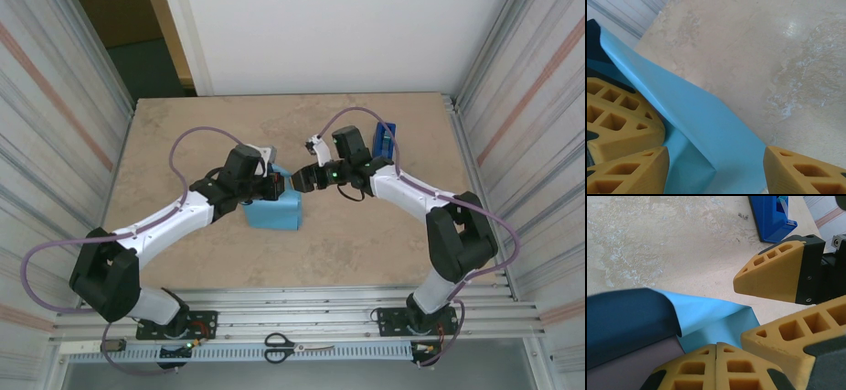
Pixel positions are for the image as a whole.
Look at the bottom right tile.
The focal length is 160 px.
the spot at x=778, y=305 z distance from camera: 14 in.
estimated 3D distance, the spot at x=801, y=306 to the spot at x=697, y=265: 11 in.
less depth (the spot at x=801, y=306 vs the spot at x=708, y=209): The spot at x=708, y=209.
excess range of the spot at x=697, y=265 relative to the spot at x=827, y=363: 9 in.
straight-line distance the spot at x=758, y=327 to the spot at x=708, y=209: 12 in.
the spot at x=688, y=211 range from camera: 12 in.
